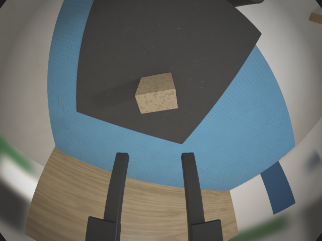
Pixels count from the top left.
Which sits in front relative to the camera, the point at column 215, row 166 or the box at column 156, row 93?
the box at column 156, row 93
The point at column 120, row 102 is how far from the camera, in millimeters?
284mm
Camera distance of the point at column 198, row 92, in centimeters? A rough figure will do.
27cm
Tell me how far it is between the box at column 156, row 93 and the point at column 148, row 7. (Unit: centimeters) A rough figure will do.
17cm
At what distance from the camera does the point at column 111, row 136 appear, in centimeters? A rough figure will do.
37cm
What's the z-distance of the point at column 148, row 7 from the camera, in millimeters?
149mm
